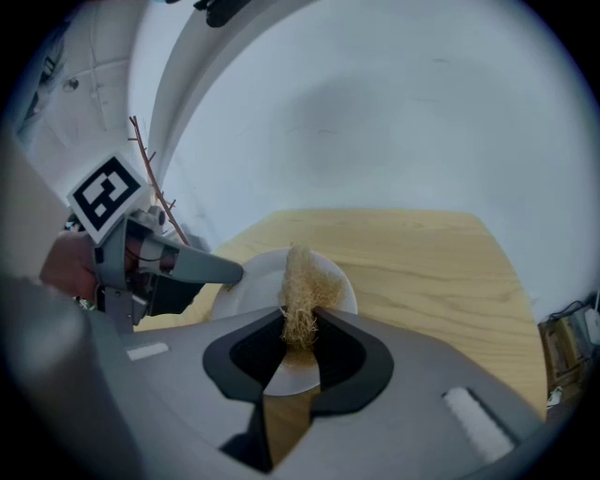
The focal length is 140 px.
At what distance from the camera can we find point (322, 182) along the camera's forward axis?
0.362 m

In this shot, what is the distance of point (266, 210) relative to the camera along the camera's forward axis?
0.539m

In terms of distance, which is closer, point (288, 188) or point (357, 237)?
point (357, 237)

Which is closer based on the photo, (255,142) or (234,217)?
(255,142)

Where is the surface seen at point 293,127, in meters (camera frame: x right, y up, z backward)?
(-0.018, 0.294, -0.312)

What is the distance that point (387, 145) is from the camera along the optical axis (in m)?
0.235

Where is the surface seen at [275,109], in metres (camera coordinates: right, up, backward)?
(-0.070, 0.355, -0.301)

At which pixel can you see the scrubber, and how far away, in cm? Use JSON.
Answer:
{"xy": [302, 282], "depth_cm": 11.0}

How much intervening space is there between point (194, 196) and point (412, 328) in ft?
4.065

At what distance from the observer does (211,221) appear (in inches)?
35.72

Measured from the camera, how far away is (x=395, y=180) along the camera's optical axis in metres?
0.263

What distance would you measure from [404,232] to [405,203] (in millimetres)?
109

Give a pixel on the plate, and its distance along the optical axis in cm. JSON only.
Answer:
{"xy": [258, 282], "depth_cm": 16.3}

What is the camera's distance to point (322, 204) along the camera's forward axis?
396 mm

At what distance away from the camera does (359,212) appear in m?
0.319

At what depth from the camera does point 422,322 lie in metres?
0.094

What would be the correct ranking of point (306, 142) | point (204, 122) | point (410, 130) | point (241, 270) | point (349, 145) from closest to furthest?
point (241, 270), point (410, 130), point (349, 145), point (306, 142), point (204, 122)

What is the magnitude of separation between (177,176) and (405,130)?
1.442m

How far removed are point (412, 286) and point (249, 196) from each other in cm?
58.1
